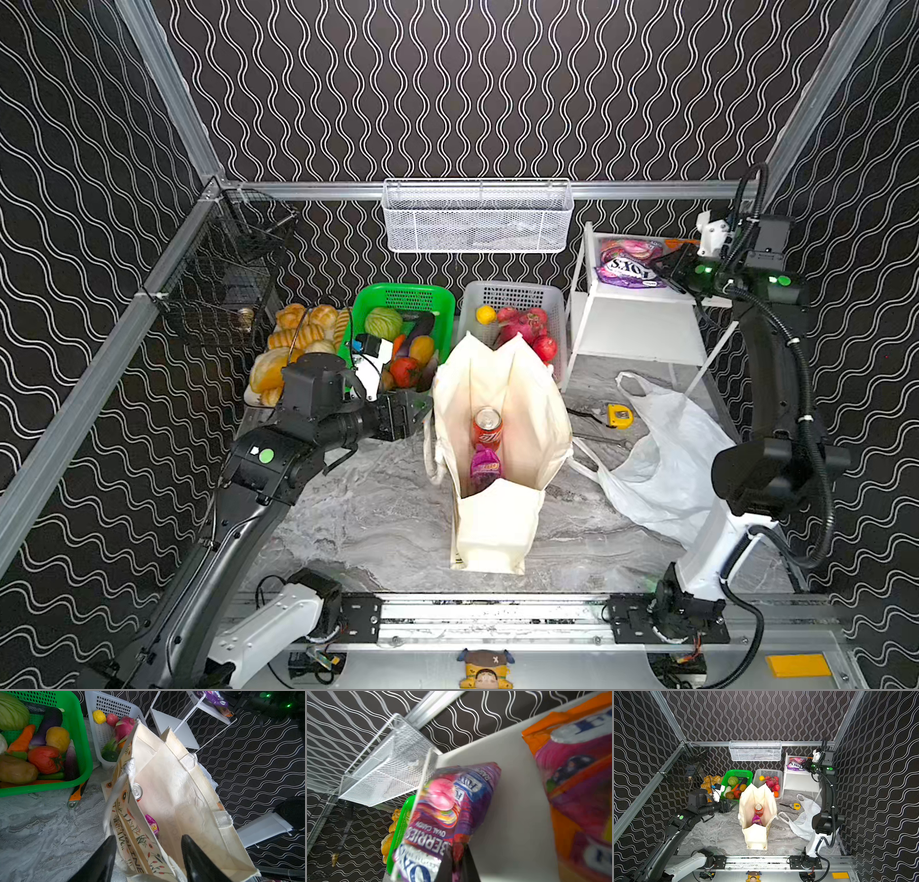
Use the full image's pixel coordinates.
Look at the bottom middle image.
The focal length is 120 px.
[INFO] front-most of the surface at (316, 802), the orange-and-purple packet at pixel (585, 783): The orange-and-purple packet at pixel (585, 783)
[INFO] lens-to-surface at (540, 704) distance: 25.2 cm
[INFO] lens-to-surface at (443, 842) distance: 9.6 cm
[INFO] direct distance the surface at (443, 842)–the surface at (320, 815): 88.0 cm
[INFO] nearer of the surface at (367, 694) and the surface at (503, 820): The surface at (503, 820)
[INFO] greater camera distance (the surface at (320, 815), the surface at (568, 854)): The surface at (320, 815)
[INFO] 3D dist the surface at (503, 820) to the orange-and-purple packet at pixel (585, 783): 6.7 cm
